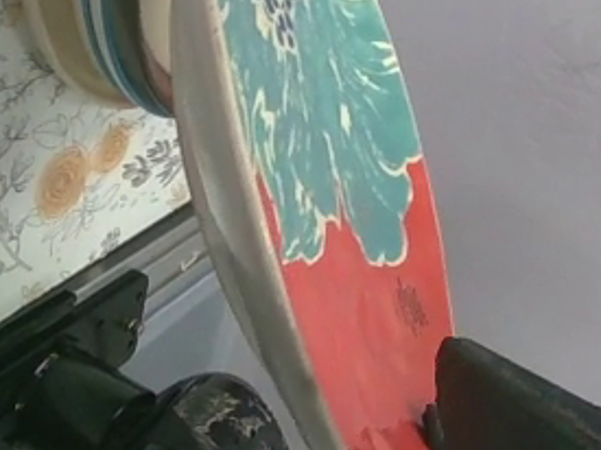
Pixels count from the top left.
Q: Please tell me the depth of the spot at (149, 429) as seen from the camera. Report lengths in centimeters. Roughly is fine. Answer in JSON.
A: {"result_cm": 41}
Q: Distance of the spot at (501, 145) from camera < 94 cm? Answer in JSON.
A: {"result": true}
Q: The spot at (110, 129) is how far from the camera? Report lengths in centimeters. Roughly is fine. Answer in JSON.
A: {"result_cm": 43}
